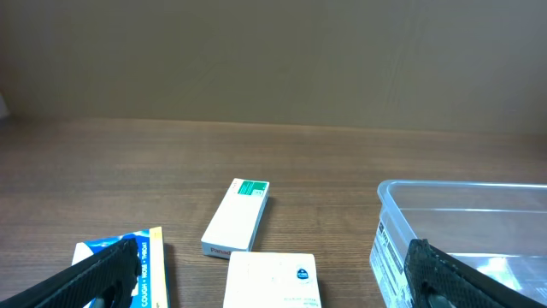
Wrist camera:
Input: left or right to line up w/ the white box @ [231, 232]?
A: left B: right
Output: A
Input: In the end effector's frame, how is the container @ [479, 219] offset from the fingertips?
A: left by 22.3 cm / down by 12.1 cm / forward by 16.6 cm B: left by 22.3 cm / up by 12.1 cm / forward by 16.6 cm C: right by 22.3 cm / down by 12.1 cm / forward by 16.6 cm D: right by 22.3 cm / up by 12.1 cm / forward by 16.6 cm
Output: C
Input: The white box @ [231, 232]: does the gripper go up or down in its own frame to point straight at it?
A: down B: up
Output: A
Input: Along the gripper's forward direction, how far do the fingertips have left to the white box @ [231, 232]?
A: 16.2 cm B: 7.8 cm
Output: A
